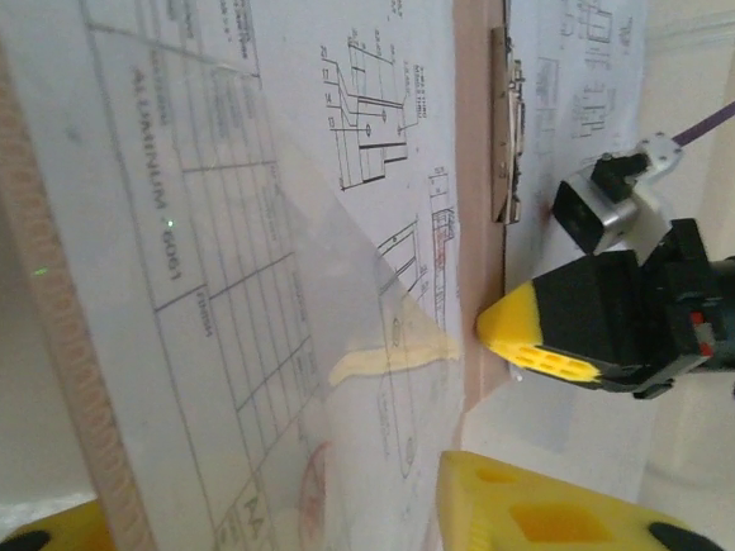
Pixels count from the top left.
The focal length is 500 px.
Query: What is the depth gap between the gripper fingertips and the drawing sheet at 579,37, along the approach direction only? Reply in plain English.
Result: Depth-wise, along the approach, the drawing sheet at 579,37 lies in front of the fingers by 28.0 cm.
Query: The drawing sheet at 579,37 is the target. How far do I shift sideways and vertically to align? Reply in plain English.
Result: The end effector points straight at the drawing sheet at 579,37 after shifting 14.8 cm to the right and 8.1 cm up.
